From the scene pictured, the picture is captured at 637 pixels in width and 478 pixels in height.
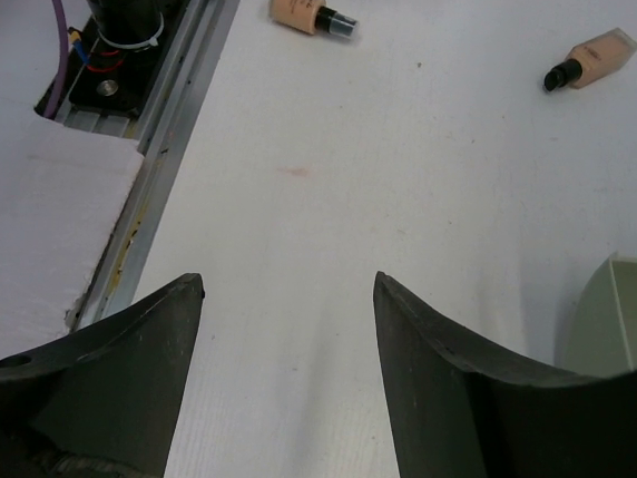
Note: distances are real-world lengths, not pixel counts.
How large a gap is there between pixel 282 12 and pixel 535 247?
0.34 meters

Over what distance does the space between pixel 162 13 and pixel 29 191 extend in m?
0.24

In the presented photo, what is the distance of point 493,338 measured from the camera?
13.36 inches

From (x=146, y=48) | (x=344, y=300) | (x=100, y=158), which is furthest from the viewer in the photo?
(x=146, y=48)

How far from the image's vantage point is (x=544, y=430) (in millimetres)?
51

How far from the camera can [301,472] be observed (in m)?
0.29

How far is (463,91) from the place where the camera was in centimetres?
44.7

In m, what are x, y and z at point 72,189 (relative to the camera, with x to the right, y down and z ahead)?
(-0.214, -0.043, 0.372)

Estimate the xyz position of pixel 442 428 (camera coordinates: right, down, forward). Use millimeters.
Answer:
(23, 35, 80)

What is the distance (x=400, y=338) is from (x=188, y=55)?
0.44 metres

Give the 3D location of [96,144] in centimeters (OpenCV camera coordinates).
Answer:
(-20.5, -8.7, 39.4)

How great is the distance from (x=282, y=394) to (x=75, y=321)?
16.9 centimetres

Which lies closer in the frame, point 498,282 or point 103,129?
point 498,282

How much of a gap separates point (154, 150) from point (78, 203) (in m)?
0.08

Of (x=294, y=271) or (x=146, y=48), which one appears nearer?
(x=294, y=271)

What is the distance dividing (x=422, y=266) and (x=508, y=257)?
7.4 cm

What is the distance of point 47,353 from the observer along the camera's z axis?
0.08m

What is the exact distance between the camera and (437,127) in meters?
0.42

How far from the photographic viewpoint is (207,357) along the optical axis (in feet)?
1.05

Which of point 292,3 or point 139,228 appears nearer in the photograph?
point 139,228

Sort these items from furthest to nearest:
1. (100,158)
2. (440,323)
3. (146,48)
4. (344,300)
(146,48) → (100,158) → (344,300) → (440,323)

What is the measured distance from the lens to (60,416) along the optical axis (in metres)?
0.06

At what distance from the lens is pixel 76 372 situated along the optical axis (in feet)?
0.23
